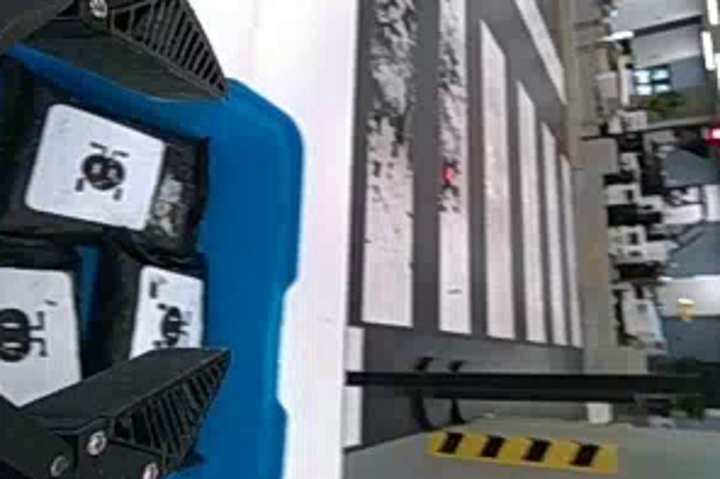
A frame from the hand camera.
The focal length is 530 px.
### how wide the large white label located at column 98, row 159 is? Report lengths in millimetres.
66 mm.

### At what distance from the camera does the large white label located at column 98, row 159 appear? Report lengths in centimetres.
29.0 cm.

